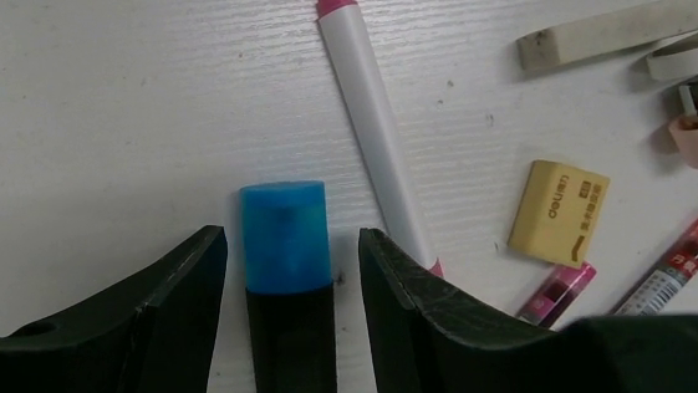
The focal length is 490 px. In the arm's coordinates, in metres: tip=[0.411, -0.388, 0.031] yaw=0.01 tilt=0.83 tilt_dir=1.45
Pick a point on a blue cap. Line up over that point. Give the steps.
Blue cap: pixel (285, 223)
Where the gripper would land: (290, 236)
Error right in the picture ≈ -0.002 m
Error up in the picture ≈ 0.004 m
Picture right, in the arm's axes = (cos(yaw), sin(yaw)) = (cos(0.01), sin(0.01)) = (1.000, 0.010)
Picture up, in the arm's axes = (-sin(yaw), cos(yaw)) = (-0.010, 1.000)
Move = error right × picture right + error up × picture up = -0.002 × (1.000, 0.010) + 0.004 × (-0.010, 1.000) = (-0.002, 0.004) m
New position = tip + move = (0.411, -0.388) + (-0.002, 0.004) = (0.409, -0.384) m
Distance to move = √((-0.002)² + 0.004²) = 0.004 m
Lined up to begin with (within 0.02 m)? 0.004 < 0.02, so yes
